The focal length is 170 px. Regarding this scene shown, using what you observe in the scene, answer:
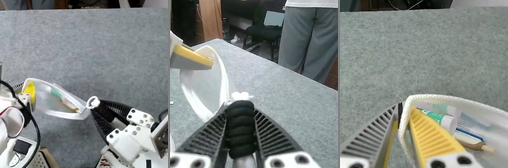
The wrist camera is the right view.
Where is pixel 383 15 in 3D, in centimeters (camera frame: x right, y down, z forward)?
(-12.7, -21.6, 51.2)

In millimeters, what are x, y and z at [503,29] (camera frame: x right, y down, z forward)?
(272, -186, 594)

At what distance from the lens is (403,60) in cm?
43.6

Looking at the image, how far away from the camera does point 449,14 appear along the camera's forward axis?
0.58 metres

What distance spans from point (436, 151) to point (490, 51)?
1.631 ft

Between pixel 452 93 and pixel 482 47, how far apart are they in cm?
20.7

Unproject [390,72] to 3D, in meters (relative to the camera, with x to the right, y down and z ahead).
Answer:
(-0.083, -0.029, 0.408)

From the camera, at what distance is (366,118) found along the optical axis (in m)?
0.34

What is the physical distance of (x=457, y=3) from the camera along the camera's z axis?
3.989 feet

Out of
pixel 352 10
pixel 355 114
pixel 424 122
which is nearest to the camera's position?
pixel 424 122

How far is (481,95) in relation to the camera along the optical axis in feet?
1.42

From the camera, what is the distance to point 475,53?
50.8 cm

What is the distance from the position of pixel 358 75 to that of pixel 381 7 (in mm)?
1331

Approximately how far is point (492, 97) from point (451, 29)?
248 mm

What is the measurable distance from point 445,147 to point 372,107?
0.957ft

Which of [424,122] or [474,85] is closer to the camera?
[424,122]

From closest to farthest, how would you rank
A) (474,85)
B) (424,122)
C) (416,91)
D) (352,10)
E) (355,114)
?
(424,122) < (355,114) < (416,91) < (474,85) < (352,10)

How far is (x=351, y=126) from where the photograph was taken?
32.2 cm

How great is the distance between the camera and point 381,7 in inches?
59.09

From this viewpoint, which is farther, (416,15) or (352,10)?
(352,10)

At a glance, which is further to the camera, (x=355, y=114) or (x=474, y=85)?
(x=474, y=85)

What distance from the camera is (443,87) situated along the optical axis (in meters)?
0.42

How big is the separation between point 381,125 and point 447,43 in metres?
0.44
